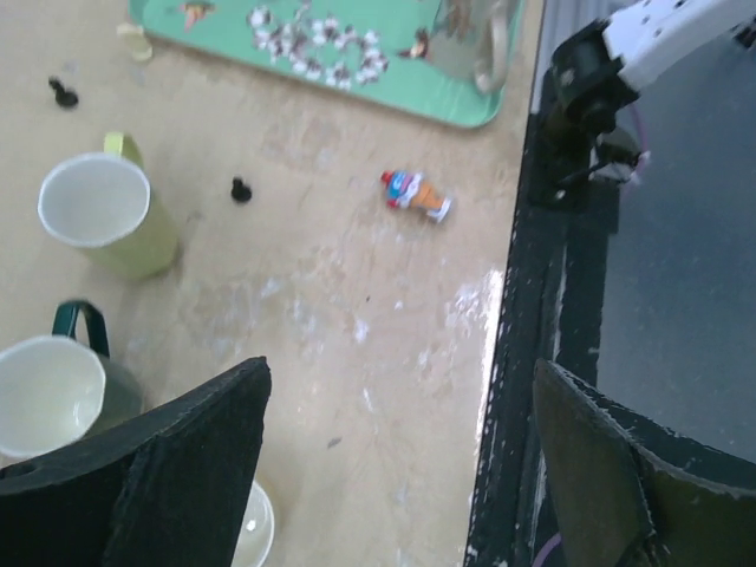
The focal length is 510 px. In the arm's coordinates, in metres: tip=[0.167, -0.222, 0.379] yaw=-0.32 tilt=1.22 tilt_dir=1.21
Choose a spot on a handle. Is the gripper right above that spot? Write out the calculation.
Handle: at (77, 306)
Spot straight below the gripper: (371, 450)
Gap right in the picture ≈ -0.235 m
Gap up in the picture ≈ 0.097 m
Picture right, in the arm's axes = (cos(yaw), sin(yaw)) = (cos(-0.32), sin(-0.32)) = (0.949, -0.315)
Picture up, in the arm's axes = (-sin(yaw), cos(yaw)) = (0.315, 0.949)
Move = gap right · picture right + gap up · picture up = -0.235 · (0.949, -0.315) + 0.097 · (0.315, 0.949) = (-0.192, 0.166) m
Goal = tip + move = (0.167, -0.222) + (-0.192, 0.166) = (-0.025, -0.056) m
Distance to move = √((-0.192)² + 0.166²) = 0.254 m
Lined up (within 0.02 m)? 0.254 ≥ 0.02, so no
